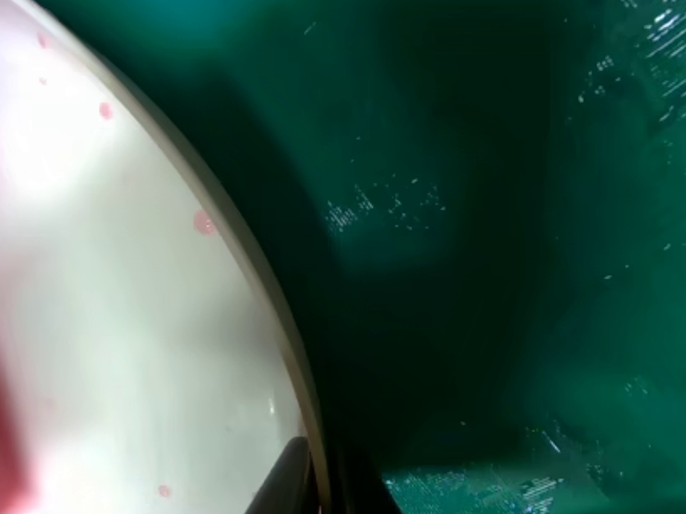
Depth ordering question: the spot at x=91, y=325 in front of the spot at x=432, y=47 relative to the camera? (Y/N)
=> N
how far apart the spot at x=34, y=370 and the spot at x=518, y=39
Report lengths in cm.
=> 10.3 centimeters
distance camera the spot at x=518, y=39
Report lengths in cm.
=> 7.4 centimeters
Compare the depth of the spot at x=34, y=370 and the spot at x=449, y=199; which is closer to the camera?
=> the spot at x=449, y=199
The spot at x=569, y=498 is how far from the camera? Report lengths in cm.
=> 9.2 centimeters
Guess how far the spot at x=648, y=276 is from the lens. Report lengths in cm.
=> 7.9 centimeters
